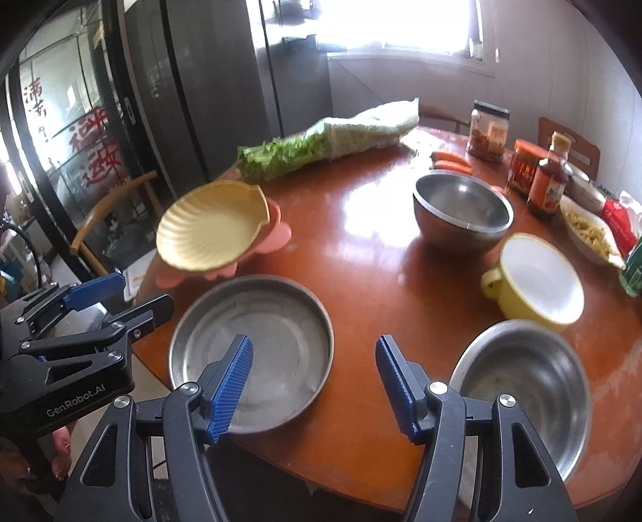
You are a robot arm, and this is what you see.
(1) depth of pixel <449, 226>
Solution: 19.4 cm
(2) Estimate the distance between the camera and pixel <320, 323>.
Solution: 19.8 cm
(3) What's the depth to pixel <430, 173>?
Solution: 25.2 cm
